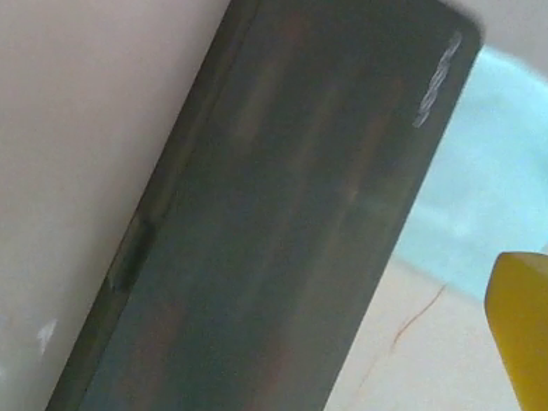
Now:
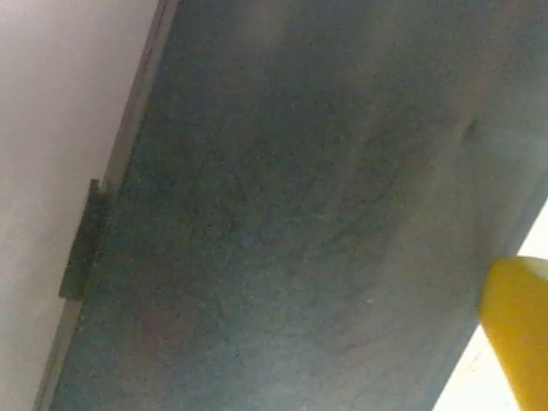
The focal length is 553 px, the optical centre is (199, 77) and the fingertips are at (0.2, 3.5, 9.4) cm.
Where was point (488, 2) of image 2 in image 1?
[364, 126]
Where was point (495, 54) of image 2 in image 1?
[367, 155]
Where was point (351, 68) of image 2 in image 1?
[292, 157]
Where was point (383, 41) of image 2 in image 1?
[310, 142]
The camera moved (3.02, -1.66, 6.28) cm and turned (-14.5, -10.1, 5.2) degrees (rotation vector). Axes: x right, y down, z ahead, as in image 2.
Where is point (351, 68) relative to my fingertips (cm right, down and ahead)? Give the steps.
Match in image 1: (292, 157)
Lens distortion: small
Without the rotation = (292, 157) rotated by (14.5, 10.1, -5.2) degrees = (397, 3)
Shift in y = 3 - 68 = -65 px
Pixels from centre = 3 - 77 = -74 px
Depth = (focal length × move down - pixels from centre × move ahead) / shift = (553 × (-1.66) - (-74) × 6.28) / (-65) = (-917.98 - (-464.72)) / (-65) = -453.26 / (-65) = 7.0 cm
Right of the camera = (x - centre x) × depth / focal length = (351 - 199) × 7.0 / 553 = 1.9 cm
Down from the camera = (y - centre y) × depth / focal length = (68 - 77) × 7.0 / 553 = -0.1 cm
From the fingertips = (right, down, depth) - fingertips = (1.9, -0.1, 7.0) - (0.2, 3.5, 9.4) = (1.7, -3.6, -2.4) cm
Would the fingertips close on that exact spot? no
